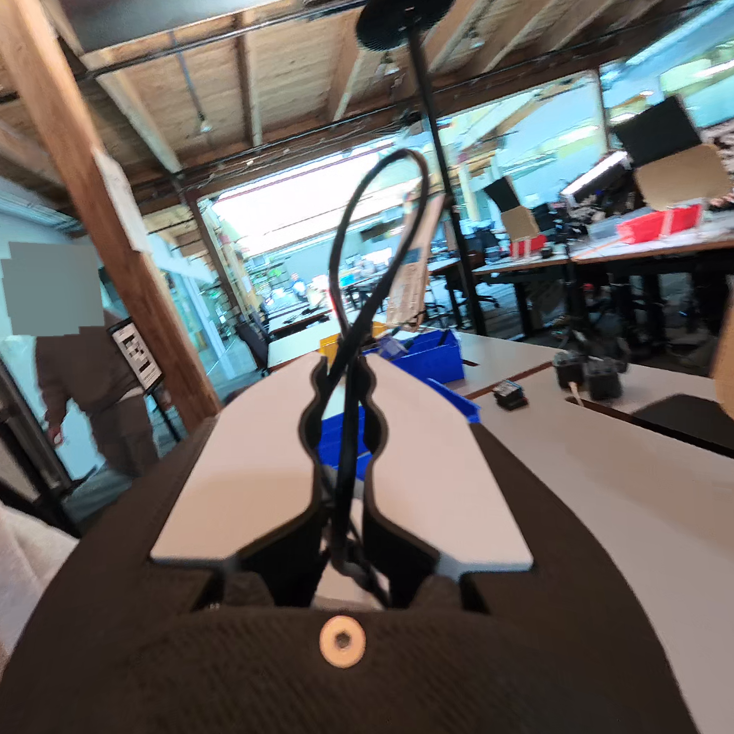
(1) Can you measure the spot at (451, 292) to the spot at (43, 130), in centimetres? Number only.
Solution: 392.3
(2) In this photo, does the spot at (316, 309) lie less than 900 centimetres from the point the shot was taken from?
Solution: Yes
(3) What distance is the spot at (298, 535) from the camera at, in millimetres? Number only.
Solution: 69
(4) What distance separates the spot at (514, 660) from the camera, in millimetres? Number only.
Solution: 49
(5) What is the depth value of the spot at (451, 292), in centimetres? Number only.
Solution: 467.1
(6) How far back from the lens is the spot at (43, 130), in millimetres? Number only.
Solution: 1518
